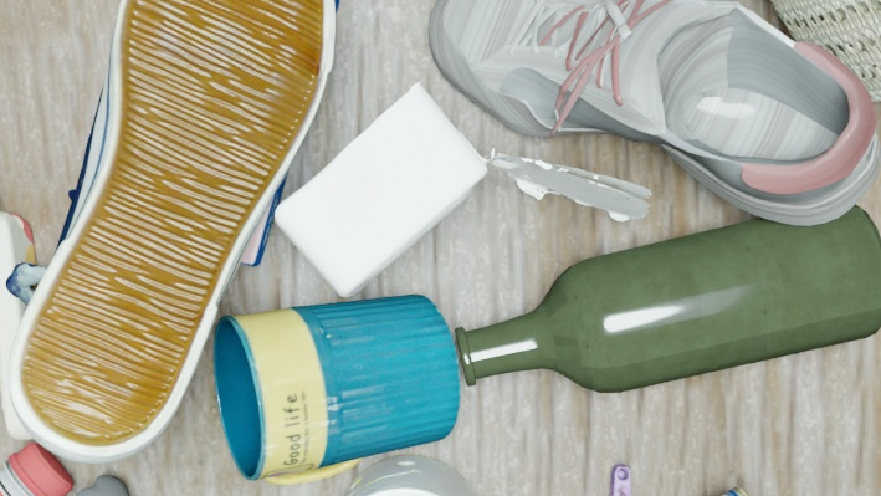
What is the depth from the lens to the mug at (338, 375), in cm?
59.0
